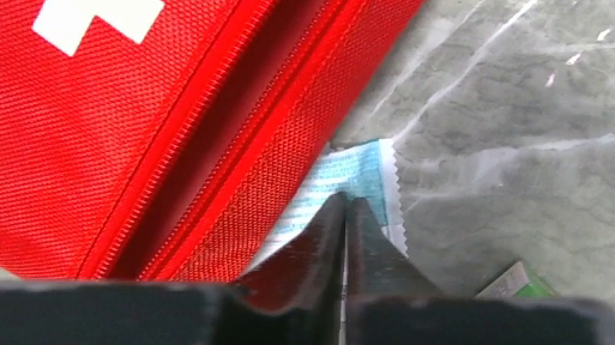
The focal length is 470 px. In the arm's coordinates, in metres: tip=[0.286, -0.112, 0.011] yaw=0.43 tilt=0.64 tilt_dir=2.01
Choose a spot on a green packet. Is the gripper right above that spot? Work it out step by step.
Green packet: pixel (519, 282)
Going straight down, the gripper lands at: (349, 201)
Offset right in the image ≈ 0.053 m
Offset up in the image ≈ -0.020 m
Image right, in the arm's axes = (cos(yaw), sin(yaw)) = (cos(0.43), sin(0.43)) = (0.909, 0.417)
Image up, in the arm's axes = (-sin(yaw), cos(yaw)) = (-0.417, 0.909)
Move = offset right × image right + offset up × image up = 0.053 × (0.909, 0.417) + (-0.020) × (-0.417, 0.909) = (0.057, 0.004) m
Goal = tip + move = (0.286, -0.112) + (0.057, 0.004) = (0.343, -0.108) m
Length of the move = √(0.057² + 0.004²) = 0.057 m
Lined up (within 0.02 m)? 0.057 ≥ 0.02, so no
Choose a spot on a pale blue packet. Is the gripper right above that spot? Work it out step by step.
Pale blue packet: pixel (362, 170)
Going straight down, the gripper lands at: (349, 201)
Offset right in the image ≈ 0.005 m
Offset up in the image ≈ 0.011 m
Image right, in the arm's axes = (cos(yaw), sin(yaw)) = (cos(0.43), sin(0.43)) = (0.909, 0.417)
Image up, in the arm's axes = (-sin(yaw), cos(yaw)) = (-0.417, 0.909)
Move = offset right × image right + offset up × image up = 0.005 × (0.909, 0.417) + 0.011 × (-0.417, 0.909) = (0.000, 0.012) m
Goal = tip + move = (0.286, -0.112) + (0.000, 0.012) = (0.286, -0.100) m
Length of the move = √(0.000² + 0.012²) = 0.012 m
Lined up (within 0.02 m)? 0.012 < 0.02, so yes
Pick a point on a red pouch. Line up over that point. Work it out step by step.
Red pouch: pixel (192, 14)
Going straight down, the gripper lands at: (349, 201)
Offset right in the image ≈ -0.035 m
Offset up in the image ≈ 0.057 m
Image right, in the arm's axes = (cos(yaw), sin(yaw)) = (cos(0.43), sin(0.43)) = (0.909, 0.417)
Image up, in the arm's axes = (-sin(yaw), cos(yaw)) = (-0.417, 0.909)
Move = offset right × image right + offset up × image up = -0.035 × (0.909, 0.417) + 0.057 × (-0.417, 0.909) = (-0.056, 0.037) m
Goal = tip + move = (0.286, -0.112) + (-0.056, 0.037) = (0.230, -0.075) m
Length of the move = √((-0.056)² + 0.037²) = 0.067 m
Lined up before the move (within 0.02 m)? 0.067 ≥ 0.02, so no
